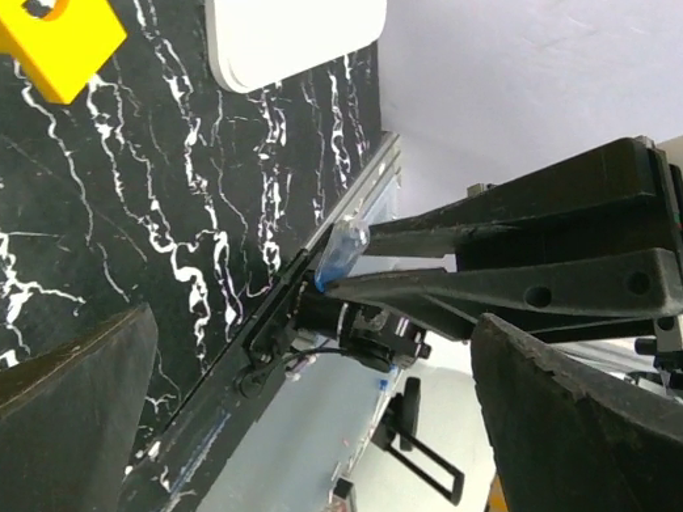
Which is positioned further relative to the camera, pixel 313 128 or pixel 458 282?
pixel 313 128

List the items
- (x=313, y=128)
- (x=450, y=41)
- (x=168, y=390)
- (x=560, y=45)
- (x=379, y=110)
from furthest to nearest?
1. (x=379, y=110)
2. (x=450, y=41)
3. (x=560, y=45)
4. (x=313, y=128)
5. (x=168, y=390)

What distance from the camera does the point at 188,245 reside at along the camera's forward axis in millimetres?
425

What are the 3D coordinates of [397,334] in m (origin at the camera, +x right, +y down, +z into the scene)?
(0.052, 0.074, 0.540)

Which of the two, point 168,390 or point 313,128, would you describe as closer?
point 168,390

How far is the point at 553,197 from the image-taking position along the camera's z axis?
0.209 m

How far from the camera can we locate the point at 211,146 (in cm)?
42.0

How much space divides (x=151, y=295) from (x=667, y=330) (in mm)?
319

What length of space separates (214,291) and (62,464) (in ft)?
1.273

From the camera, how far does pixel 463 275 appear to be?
0.215 metres

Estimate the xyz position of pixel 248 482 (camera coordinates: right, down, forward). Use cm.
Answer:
(-10.3, 25.0, 62.8)

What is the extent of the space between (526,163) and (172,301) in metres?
0.491

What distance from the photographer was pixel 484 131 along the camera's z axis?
2.347ft

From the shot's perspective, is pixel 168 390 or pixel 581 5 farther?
pixel 581 5

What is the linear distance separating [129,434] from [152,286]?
29.1cm

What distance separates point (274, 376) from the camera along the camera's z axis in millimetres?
620

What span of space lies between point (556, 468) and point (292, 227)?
49.6cm

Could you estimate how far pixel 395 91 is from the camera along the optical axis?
0.727 metres

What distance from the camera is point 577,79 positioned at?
0.623 meters

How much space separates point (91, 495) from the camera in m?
0.104

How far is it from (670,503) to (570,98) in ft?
2.140

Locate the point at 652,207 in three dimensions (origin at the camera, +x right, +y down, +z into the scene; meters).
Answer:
(0.108, -0.017, 0.201)

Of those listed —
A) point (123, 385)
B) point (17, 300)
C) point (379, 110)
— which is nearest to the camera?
point (123, 385)
